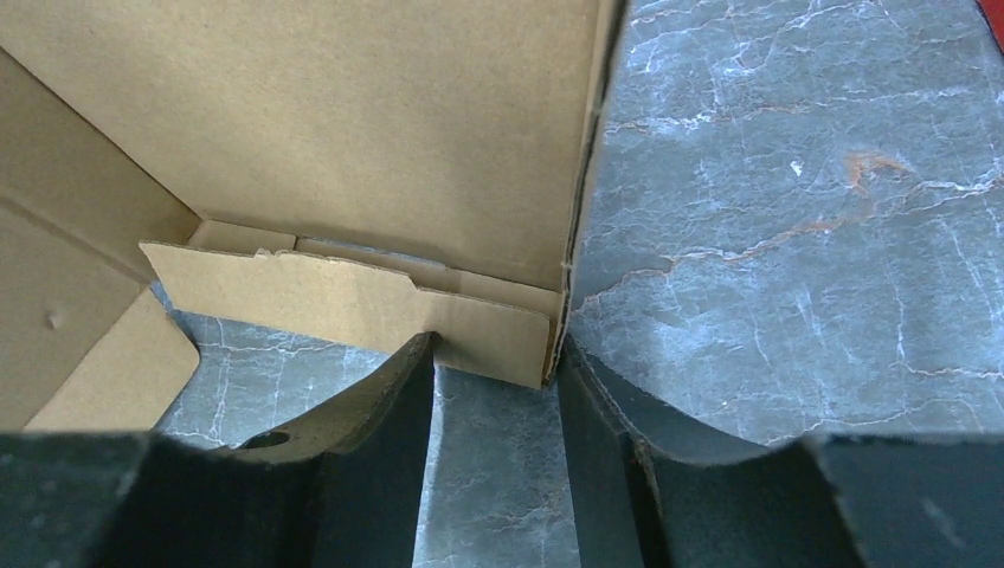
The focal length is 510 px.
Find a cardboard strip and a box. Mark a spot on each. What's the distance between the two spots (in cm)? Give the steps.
Cardboard strip: pixel (340, 301), depth ≈ 14.8 cm
Box: pixel (311, 159), depth ≈ 12.3 cm
Difference in the image plane ≈ 3.5 cm
Depth difference = 14.8 − 12.3 = 2.5 cm
Straight-line distance = √(difference in the image plane² + depth difference²) = √(3.5² + 2.5²) = 4.3 cm
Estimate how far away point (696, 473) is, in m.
0.043
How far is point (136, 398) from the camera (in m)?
0.163
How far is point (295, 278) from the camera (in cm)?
14.7
